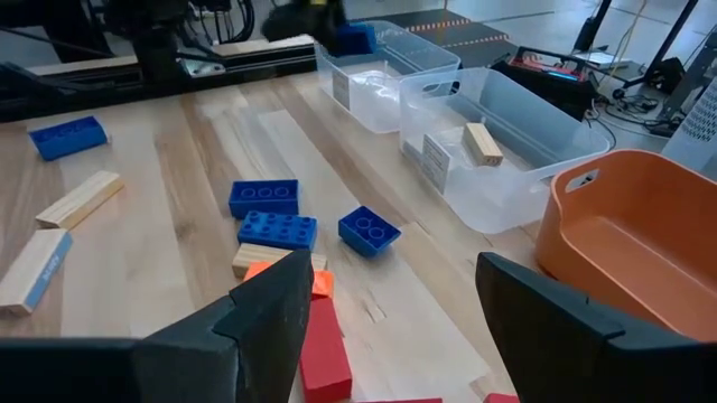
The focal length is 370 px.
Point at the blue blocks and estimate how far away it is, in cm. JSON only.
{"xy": [269, 218], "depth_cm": 33.4}
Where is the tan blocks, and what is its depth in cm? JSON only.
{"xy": [76, 199], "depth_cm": 34.4}
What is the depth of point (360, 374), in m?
0.253
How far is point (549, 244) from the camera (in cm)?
30.6
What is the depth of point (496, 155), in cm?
42.8
